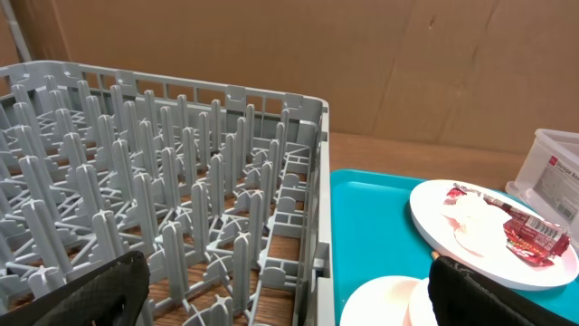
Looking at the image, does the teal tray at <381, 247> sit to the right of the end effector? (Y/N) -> Y
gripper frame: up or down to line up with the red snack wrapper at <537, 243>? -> down
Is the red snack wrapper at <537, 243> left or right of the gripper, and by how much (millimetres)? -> right by 294 millimetres
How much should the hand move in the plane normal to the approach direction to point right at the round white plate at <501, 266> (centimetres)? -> right by 23.5 centimetres, down by 17.2 centimetres
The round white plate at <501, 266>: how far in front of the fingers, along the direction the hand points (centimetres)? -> 17.0 centimetres
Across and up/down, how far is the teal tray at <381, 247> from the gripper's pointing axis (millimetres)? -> right by 105 millimetres, down by 162 millimetres
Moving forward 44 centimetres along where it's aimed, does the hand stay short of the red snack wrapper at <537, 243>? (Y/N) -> N
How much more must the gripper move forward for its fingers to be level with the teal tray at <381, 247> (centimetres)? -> 19.0 centimetres
